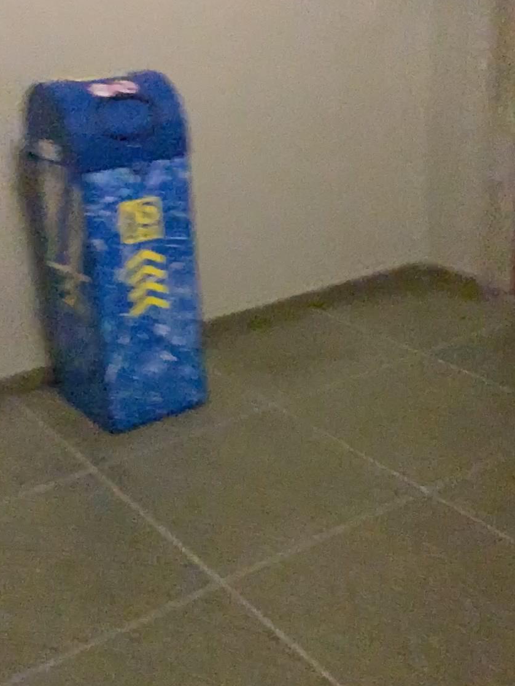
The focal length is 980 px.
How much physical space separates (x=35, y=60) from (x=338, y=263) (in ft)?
4.93

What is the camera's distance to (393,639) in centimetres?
214

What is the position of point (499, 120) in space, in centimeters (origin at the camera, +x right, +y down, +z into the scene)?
(99, -91, 400)

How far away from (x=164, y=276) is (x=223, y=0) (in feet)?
3.59

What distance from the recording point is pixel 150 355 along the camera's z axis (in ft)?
10.4

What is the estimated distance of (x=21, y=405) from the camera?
3.35 meters

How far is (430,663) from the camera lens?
6.75 feet

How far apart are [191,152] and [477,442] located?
1510mm

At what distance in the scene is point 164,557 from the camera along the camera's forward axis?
2.48m

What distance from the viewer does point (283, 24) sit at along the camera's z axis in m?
3.63

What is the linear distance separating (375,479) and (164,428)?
2.44 feet

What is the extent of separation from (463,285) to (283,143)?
3.41ft

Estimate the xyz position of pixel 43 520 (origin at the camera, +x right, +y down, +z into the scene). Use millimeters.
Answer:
(-583, 486, 2659)

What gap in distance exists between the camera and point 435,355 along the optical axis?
3.57 metres

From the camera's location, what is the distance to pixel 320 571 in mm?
2385

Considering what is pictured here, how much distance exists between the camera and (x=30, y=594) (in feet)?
7.74

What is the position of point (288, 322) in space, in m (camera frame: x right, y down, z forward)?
(0.12, -0.08, 3.92)
